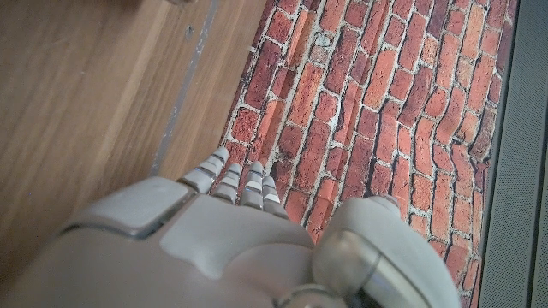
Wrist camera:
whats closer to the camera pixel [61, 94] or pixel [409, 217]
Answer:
pixel [61, 94]
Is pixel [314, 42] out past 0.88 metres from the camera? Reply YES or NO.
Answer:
NO
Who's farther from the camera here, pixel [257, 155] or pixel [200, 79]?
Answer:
pixel [257, 155]
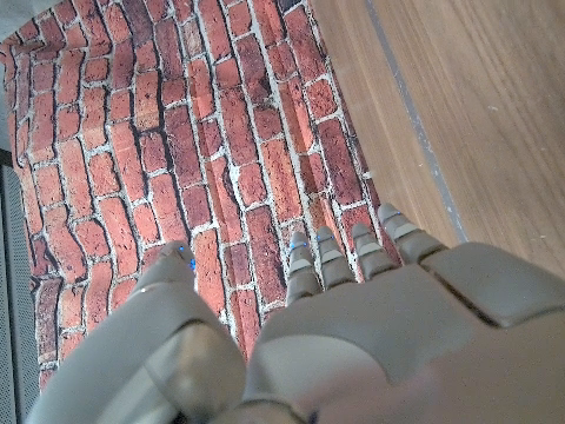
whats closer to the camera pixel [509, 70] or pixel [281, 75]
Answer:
pixel [509, 70]
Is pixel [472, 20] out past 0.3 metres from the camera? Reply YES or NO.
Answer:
NO
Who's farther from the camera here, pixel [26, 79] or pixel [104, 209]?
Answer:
pixel [26, 79]
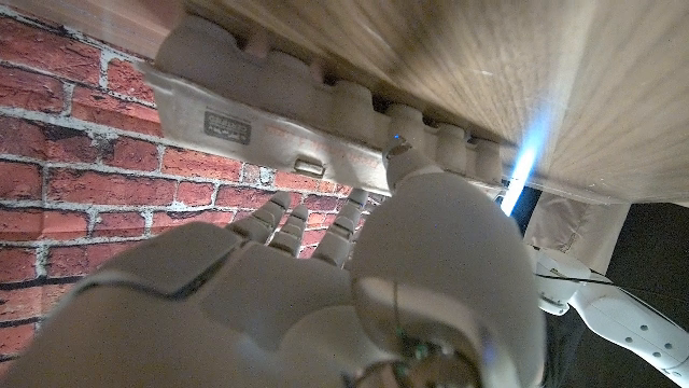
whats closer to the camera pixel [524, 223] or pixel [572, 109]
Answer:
pixel [572, 109]
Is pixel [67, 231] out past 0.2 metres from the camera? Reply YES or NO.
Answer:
YES
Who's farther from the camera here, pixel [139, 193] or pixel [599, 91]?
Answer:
pixel [139, 193]
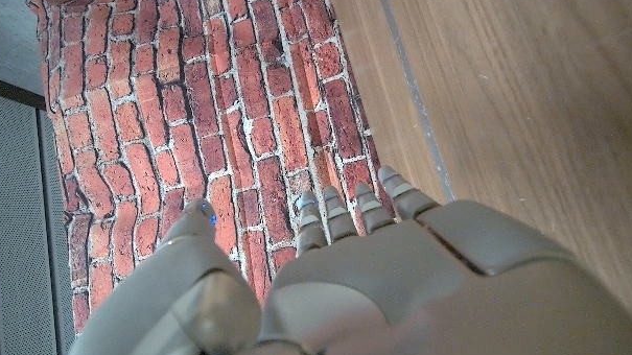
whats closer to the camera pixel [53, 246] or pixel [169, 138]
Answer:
pixel [169, 138]
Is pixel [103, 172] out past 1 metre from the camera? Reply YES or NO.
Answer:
NO
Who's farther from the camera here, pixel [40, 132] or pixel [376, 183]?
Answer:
pixel [40, 132]
